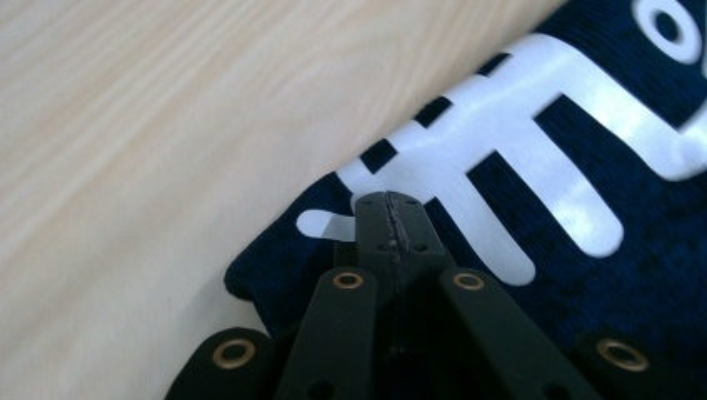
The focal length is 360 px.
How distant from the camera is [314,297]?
6.8cm

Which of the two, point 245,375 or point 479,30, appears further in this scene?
point 479,30

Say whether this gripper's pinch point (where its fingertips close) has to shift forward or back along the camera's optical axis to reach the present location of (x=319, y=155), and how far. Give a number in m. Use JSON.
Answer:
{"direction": "forward", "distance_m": 0.020}

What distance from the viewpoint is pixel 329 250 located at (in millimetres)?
99

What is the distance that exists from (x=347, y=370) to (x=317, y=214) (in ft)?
0.191

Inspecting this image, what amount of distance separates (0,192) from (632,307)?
0.199 metres

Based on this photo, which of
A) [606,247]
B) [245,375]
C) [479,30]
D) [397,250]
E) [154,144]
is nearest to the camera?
[245,375]

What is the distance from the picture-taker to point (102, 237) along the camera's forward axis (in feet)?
0.386

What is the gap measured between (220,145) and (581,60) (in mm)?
133

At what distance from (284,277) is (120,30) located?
12.9 centimetres

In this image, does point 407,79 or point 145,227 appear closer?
point 145,227

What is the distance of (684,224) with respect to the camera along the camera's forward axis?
110 mm

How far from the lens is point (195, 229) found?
121 millimetres

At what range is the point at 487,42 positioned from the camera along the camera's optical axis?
16.0 cm

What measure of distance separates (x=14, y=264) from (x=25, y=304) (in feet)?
0.046

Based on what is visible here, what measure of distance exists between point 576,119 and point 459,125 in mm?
39

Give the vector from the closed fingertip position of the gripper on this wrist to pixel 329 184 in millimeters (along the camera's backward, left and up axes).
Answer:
(-3, 17, 13)

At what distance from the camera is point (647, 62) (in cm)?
12.6

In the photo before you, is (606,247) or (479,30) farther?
(479,30)

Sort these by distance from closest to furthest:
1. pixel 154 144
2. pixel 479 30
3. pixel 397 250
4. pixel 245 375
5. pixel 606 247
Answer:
1. pixel 245 375
2. pixel 397 250
3. pixel 606 247
4. pixel 154 144
5. pixel 479 30

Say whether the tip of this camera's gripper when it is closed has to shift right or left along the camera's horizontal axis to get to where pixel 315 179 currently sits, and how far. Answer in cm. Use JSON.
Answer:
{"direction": "left", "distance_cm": 2.3}

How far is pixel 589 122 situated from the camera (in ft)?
0.393

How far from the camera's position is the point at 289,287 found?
0.094 m

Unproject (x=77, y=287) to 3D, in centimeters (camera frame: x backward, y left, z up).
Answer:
(-11.2, 8.6, -2.7)

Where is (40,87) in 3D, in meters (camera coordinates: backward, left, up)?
(-0.135, 0.118, 0.042)

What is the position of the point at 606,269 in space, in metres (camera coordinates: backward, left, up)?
(-0.103, -0.073, -0.020)

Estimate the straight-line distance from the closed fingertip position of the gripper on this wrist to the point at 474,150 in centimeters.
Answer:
3.8
